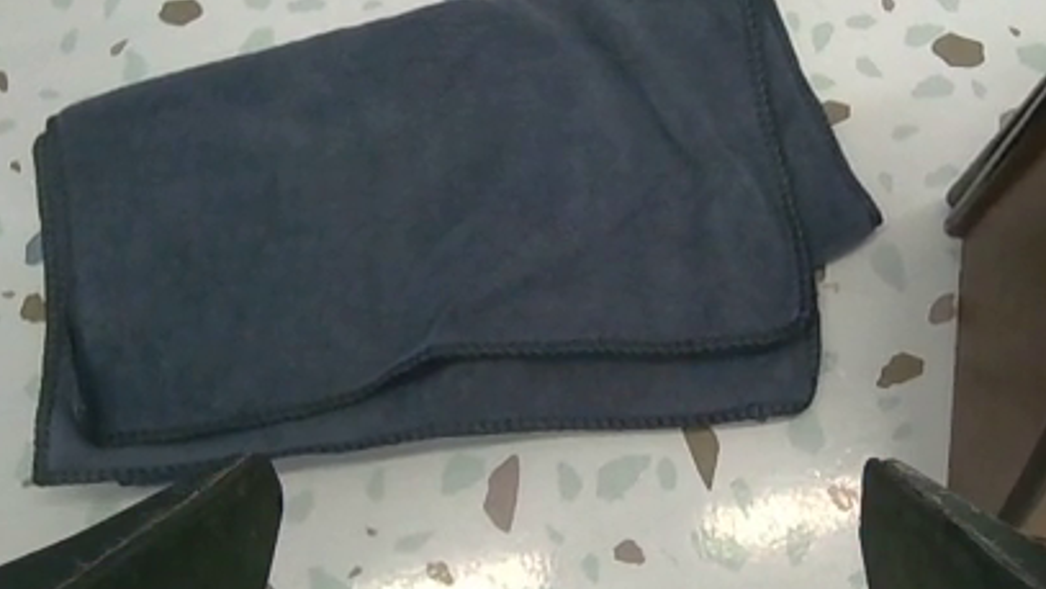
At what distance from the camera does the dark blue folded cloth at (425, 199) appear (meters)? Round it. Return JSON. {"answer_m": 0.39}
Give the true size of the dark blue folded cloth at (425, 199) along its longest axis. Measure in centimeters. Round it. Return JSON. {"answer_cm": 32}
